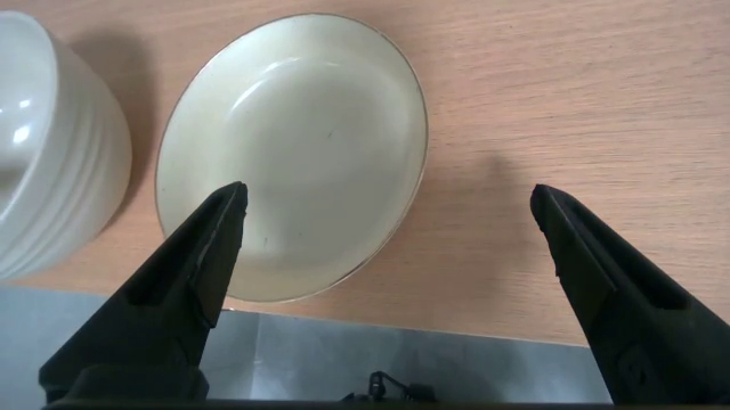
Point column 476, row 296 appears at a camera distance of 0.17 meters.
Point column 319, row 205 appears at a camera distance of 0.20 meters.
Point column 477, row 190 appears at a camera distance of 0.18 meters.
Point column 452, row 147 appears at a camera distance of 0.19 meters.
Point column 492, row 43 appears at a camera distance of 0.20 meters.
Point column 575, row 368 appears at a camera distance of 0.79 meters.
